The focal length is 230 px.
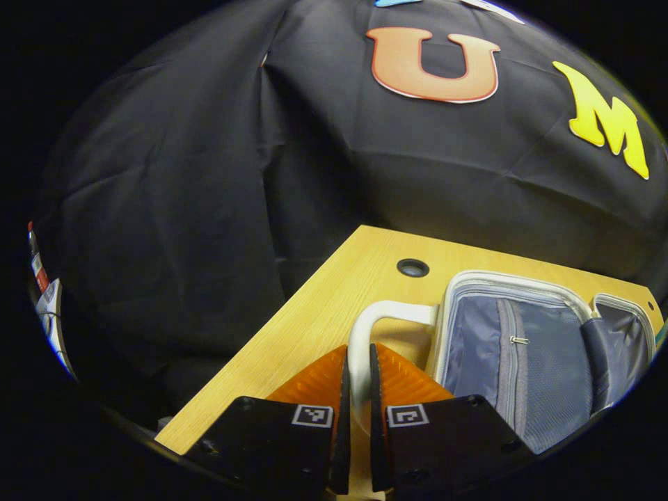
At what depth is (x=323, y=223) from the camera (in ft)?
1.568

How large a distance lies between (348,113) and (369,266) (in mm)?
321

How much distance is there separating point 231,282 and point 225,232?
136 millimetres

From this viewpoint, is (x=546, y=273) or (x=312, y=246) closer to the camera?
(x=546, y=273)

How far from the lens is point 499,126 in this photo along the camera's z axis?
242 millimetres

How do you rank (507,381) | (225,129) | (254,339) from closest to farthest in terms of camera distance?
(507,381) < (254,339) < (225,129)

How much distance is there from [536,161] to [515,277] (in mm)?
293

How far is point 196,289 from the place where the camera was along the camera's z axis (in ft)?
1.420

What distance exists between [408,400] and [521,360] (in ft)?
0.406

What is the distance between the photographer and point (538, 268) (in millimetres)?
283

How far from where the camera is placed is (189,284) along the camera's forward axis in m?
0.420

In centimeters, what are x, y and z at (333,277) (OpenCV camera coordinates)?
(-0.1, 3.7, 26.2)

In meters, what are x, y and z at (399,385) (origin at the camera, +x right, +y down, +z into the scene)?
(0.030, 0.077, 0.087)

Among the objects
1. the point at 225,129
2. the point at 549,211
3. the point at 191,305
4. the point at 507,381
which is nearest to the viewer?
the point at 507,381

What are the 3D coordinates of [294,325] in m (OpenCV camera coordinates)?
(-0.038, 0.077, 0.190)

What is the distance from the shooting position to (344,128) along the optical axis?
14.13 inches

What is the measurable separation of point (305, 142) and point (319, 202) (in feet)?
0.491

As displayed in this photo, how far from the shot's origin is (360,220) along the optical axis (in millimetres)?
447

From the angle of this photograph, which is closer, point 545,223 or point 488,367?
point 488,367

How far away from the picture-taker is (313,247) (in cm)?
51.4

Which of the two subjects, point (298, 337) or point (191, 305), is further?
point (191, 305)

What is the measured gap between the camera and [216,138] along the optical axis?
13.30 inches

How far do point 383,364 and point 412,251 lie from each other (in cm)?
25.3
